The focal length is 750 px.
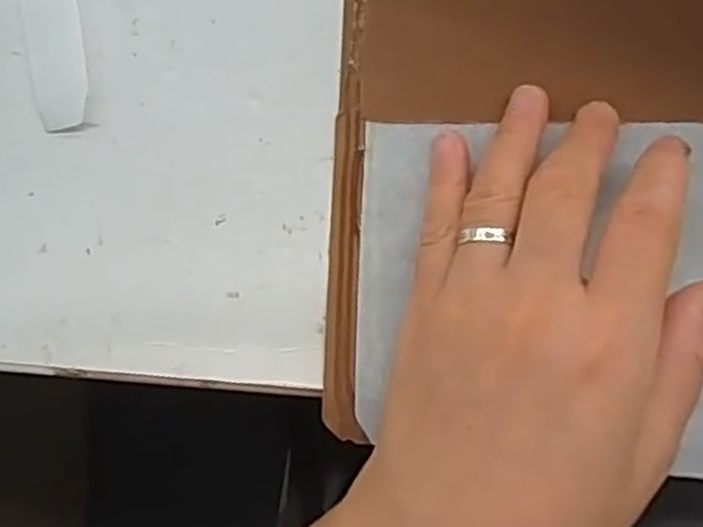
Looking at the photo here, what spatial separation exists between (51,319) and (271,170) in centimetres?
9.4

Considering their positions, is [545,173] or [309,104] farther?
[309,104]

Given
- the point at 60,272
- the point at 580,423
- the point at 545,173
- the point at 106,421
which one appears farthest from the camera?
the point at 106,421

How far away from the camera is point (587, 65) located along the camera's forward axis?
0.259 m

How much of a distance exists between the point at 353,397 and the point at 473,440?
6.1 cm

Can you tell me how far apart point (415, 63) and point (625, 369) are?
114 mm

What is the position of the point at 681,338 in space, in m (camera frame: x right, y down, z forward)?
(0.089, 0.020, 0.235)

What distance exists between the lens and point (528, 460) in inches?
8.18

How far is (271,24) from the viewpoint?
0.252 meters

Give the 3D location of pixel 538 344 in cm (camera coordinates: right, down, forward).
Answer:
(4.6, 2.0, 21.1)

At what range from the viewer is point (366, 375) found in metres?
0.263

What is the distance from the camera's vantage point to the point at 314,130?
25.7 centimetres

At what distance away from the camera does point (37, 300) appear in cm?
25.1

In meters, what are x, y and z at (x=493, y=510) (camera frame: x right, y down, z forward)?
(0.034, 0.062, 0.207)

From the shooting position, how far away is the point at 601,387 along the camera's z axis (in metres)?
0.207

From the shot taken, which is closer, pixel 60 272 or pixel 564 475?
pixel 564 475

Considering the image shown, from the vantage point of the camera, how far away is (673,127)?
264 millimetres

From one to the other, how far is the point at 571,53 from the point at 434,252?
0.264ft

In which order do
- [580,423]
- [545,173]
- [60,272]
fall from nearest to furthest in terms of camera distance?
[580,423] → [545,173] → [60,272]

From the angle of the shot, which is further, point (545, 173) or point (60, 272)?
point (60, 272)

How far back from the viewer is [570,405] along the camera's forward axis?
20.7cm

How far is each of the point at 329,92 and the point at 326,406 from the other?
0.106 m

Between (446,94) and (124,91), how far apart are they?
109mm
